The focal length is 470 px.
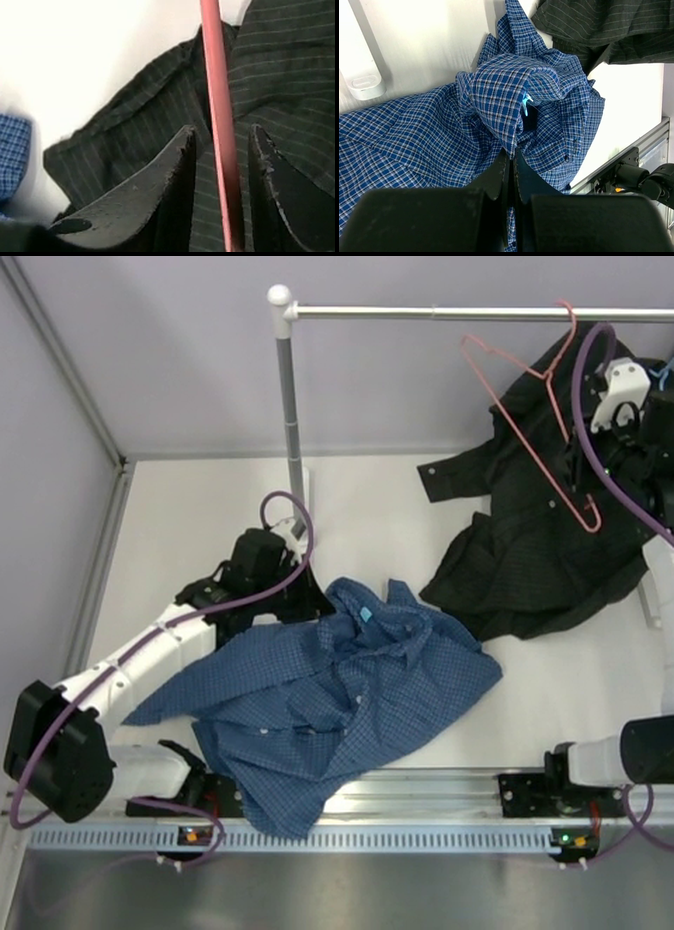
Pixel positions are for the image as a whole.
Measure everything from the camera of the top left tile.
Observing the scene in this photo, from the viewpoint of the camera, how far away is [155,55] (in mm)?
507

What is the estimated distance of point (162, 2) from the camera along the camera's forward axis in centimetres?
51.6

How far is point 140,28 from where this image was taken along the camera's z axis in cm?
51.4

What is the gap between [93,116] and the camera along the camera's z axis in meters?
0.497

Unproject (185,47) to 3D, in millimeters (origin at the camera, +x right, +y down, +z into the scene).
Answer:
(20, -84, 498)

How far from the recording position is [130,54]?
0.510m

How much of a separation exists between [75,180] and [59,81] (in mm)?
109

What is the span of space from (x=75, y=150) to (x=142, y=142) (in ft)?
0.220

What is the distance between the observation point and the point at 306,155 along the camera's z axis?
1.359 feet

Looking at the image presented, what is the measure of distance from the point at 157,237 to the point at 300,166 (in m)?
0.365

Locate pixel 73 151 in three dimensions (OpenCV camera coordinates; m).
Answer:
(-0.091, 0.024, 0.487)

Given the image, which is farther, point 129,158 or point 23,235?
point 129,158

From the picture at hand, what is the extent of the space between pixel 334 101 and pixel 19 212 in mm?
325

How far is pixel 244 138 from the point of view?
423 millimetres

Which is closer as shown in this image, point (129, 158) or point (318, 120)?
point (318, 120)

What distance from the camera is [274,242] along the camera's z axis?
8.1 cm

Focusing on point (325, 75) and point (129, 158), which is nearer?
point (325, 75)
